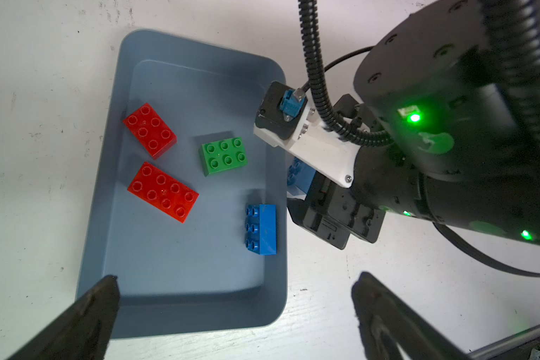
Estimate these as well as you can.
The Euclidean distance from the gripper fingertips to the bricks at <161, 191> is 16.4 cm.
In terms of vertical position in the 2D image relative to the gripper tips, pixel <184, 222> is further up.
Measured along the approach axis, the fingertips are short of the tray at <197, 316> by 7.3 cm.
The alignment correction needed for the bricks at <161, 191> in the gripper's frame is 7.7 cm left and 5.4 cm down.
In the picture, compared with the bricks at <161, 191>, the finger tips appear lower.
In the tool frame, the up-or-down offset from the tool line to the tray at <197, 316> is 14.7 cm down.
